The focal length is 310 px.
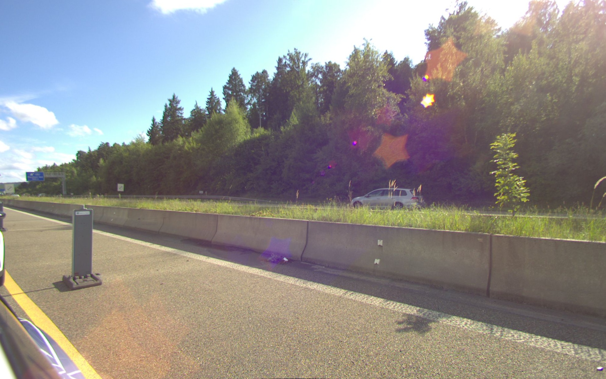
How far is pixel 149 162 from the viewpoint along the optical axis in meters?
62.3

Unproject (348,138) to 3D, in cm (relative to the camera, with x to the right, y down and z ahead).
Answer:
(501, -478, 3106)

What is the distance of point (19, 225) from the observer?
16.2 meters

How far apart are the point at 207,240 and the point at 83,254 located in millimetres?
3040

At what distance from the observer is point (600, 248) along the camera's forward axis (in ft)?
12.4

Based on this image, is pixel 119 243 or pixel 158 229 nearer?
pixel 119 243

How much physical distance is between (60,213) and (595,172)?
34.8m

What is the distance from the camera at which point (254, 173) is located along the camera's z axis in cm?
4354

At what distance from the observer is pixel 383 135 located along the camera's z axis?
3184cm

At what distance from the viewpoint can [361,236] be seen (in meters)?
5.94

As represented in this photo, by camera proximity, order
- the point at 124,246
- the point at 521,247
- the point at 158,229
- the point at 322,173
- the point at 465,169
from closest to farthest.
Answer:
the point at 521,247 → the point at 124,246 → the point at 158,229 → the point at 465,169 → the point at 322,173

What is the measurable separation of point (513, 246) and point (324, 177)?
100 feet

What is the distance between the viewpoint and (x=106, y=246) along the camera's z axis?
905 centimetres

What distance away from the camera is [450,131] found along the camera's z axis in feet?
85.4

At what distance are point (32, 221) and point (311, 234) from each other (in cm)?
1995

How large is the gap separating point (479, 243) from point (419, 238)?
0.88m

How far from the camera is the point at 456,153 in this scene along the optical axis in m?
27.9

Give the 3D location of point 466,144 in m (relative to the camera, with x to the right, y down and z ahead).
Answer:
(12.62, -3.19, 23.56)

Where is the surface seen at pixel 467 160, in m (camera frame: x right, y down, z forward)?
(13.75, -2.20, 25.55)

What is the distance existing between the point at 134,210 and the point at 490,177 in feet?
74.8

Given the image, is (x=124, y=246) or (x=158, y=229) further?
(x=158, y=229)

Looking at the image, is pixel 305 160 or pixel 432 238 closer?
pixel 432 238

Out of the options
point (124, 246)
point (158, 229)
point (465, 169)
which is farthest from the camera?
point (465, 169)
